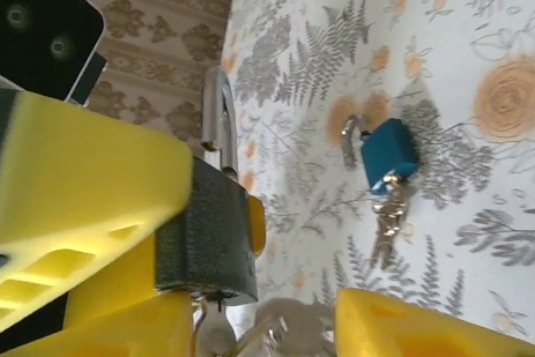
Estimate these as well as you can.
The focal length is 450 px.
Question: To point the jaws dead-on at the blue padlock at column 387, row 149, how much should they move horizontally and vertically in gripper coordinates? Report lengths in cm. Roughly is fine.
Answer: 8 cm right, then 5 cm down.

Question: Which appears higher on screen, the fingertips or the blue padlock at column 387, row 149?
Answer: The blue padlock at column 387, row 149.

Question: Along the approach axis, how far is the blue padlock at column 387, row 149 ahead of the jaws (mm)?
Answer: 176 mm.

